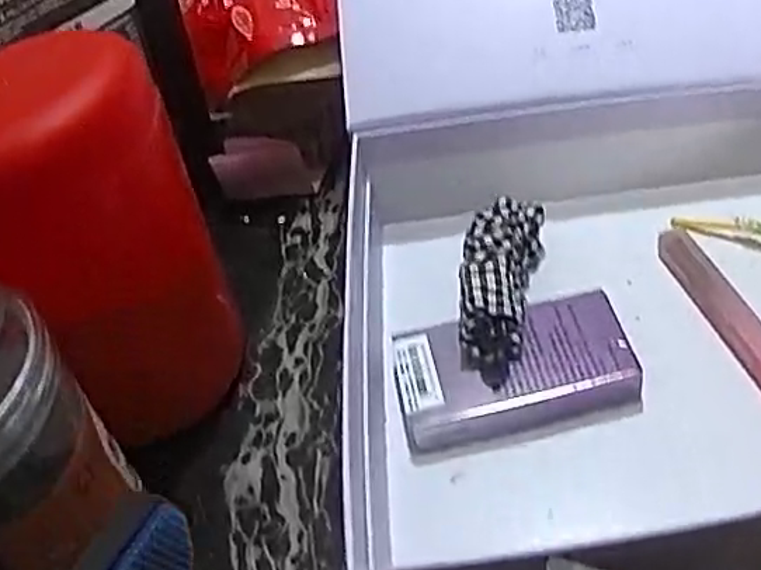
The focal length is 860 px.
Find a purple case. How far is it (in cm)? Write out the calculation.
Location: (574, 367)
Edges: (398, 397), (628, 342)
Span in pixels = √((628 - 398)² + (397 - 342)²) = 236 px
True span ≈ 9.1 cm
Distance from the camera = focal length · true span / span in pixels = 860 · 9.1 / 236 = 33.2 cm
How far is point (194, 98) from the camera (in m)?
0.408
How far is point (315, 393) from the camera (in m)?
0.352
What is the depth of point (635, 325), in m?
0.361
